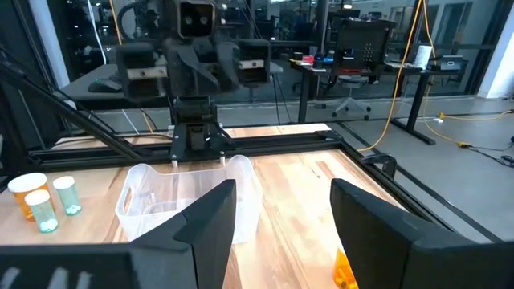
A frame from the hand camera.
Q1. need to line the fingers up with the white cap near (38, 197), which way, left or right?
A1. Left!

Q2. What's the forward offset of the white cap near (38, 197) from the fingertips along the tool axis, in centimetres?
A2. Something like 22.4 centimetres.

